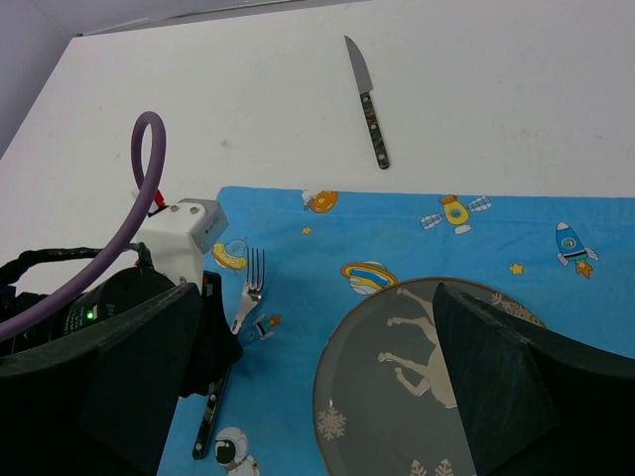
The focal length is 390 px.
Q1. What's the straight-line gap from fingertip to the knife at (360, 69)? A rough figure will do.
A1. Distance from the fingertips to the knife at (360, 69): 440 millimeters.

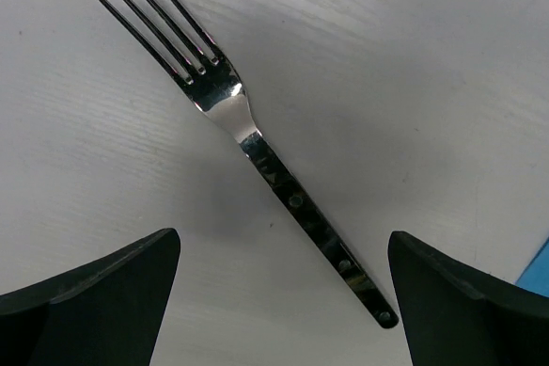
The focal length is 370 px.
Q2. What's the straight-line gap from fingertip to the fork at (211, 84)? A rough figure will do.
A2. Distance from the fingertips to the fork at (211, 84): 73 millimeters.

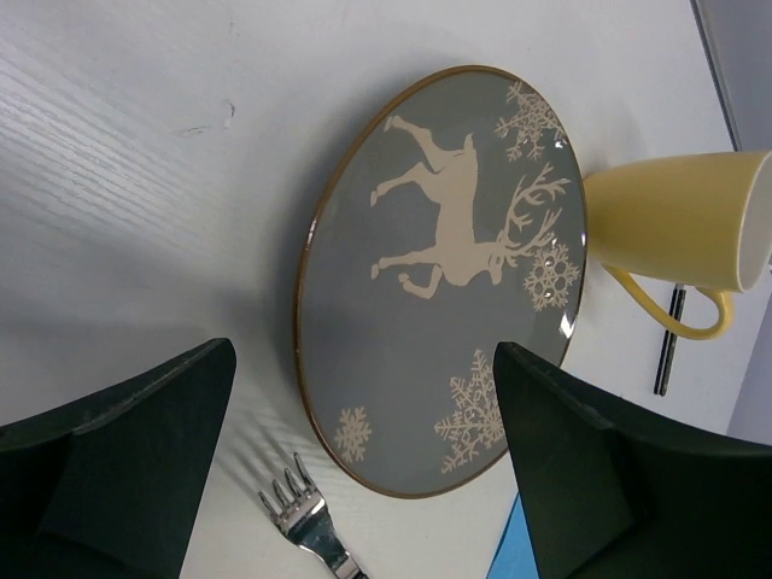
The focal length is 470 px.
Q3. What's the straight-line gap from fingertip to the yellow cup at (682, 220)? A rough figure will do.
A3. Distance from the fingertips to the yellow cup at (682, 220): 215 millimeters.

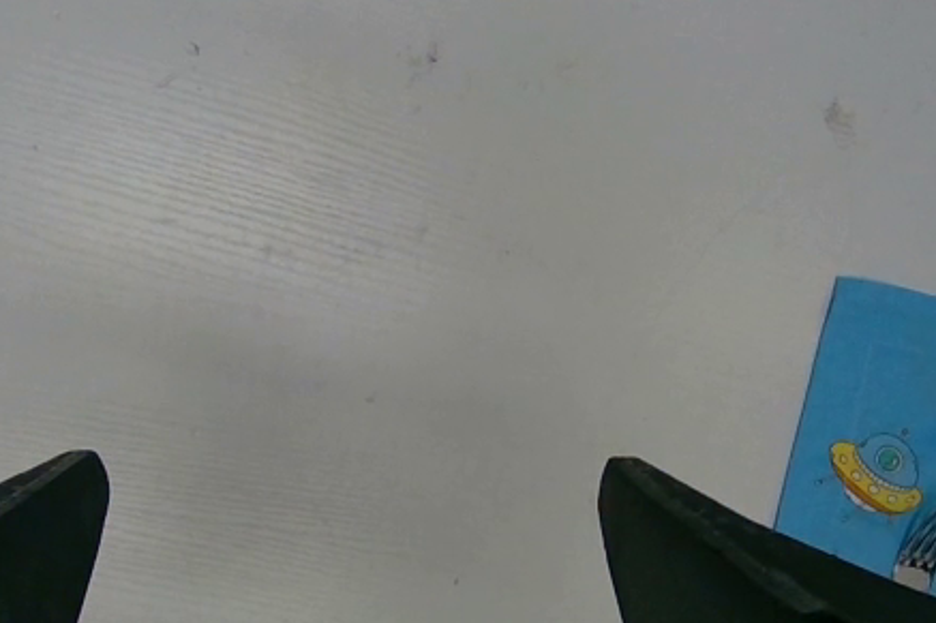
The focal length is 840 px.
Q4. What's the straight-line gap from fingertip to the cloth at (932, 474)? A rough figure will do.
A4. Distance from the fingertips to the cloth at (932, 474): 384 millimeters.

